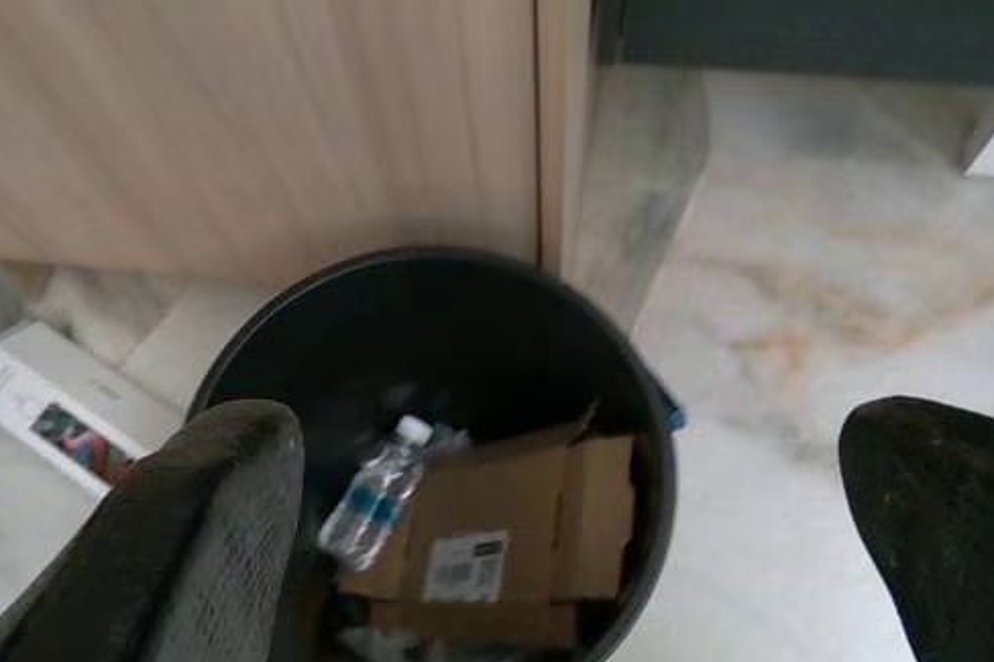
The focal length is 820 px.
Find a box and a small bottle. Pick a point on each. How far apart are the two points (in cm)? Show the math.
Box: pixel (514, 532), depth ~ 57.6 cm
Small bottle: pixel (359, 526), depth ~ 67.7 cm
Gap across the image ~ 12.0 cm
Depth gap = 67.7 - 57.6 = 10.1 cm
Distance = sqrt(gap across the image**2 + depth gap**2) = sqrt(12.0**2 + 10.1**2) = 15.7 cm
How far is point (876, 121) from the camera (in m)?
0.84
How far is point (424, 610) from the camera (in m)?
0.63
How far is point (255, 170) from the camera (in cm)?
57.1
